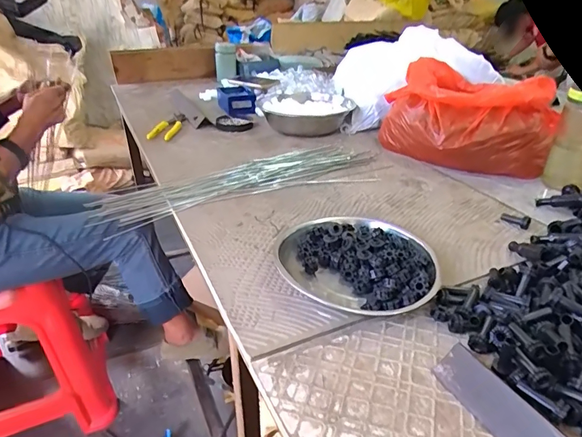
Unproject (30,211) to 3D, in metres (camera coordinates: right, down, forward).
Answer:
(-0.656, -0.018, 1.068)

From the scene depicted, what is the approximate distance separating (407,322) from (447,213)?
26.4 cm

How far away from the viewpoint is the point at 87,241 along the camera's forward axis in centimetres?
100.0

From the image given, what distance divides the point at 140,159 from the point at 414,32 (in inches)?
40.03

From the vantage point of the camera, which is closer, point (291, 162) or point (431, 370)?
point (431, 370)

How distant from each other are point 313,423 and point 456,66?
2.922ft

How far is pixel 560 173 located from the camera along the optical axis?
2.386 ft

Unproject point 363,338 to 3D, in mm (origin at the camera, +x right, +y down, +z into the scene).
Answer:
(72, 118, 417)

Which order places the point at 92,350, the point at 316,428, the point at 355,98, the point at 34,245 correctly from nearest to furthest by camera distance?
the point at 316,428
the point at 34,245
the point at 355,98
the point at 92,350

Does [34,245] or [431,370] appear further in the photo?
[34,245]

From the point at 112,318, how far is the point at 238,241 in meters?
1.13

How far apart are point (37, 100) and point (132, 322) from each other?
2.898 ft

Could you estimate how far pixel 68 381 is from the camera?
1.13 metres

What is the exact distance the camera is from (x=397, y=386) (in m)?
0.37

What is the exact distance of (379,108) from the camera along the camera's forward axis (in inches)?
38.05

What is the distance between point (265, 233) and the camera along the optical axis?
58.2cm

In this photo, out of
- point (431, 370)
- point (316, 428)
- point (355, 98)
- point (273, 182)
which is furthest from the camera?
point (355, 98)

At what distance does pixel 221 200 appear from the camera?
2.227 ft

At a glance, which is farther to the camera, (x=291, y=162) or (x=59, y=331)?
(x=59, y=331)

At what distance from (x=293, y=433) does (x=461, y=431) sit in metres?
0.13

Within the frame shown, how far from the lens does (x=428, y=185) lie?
28.95 inches

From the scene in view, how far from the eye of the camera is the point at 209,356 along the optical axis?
4.040 feet

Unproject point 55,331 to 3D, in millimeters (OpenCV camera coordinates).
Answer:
(-603, 289, 1083)
